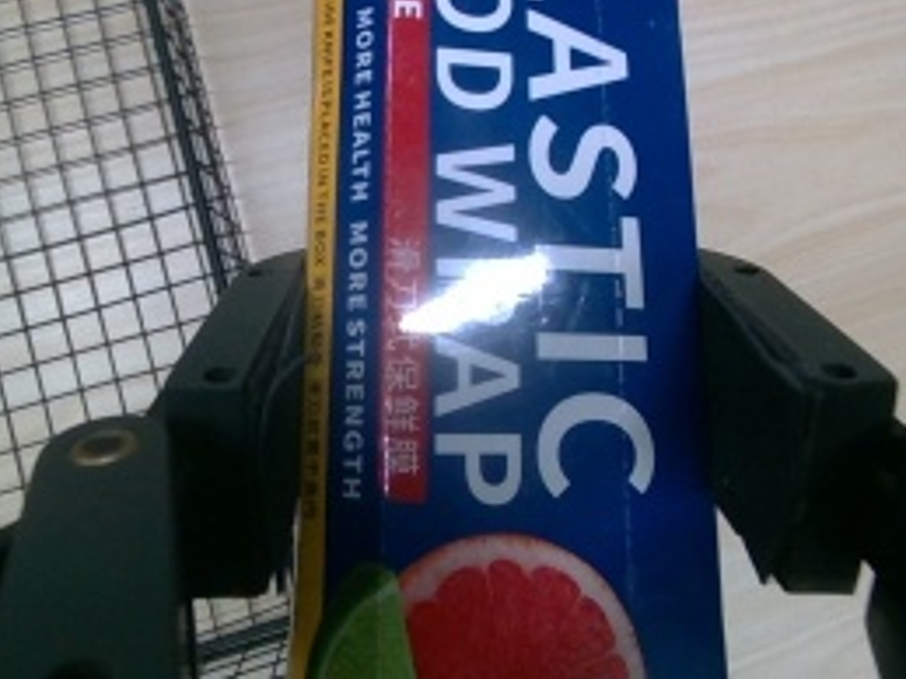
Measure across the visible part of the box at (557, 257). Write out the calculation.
Real span ≈ 4.5 cm
Opposite edges: (313, 257), (694, 257)
Apparent span = 694 - 313 = 381 px
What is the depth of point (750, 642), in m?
0.274
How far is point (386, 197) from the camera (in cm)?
8.6
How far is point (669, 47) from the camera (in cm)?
9.7
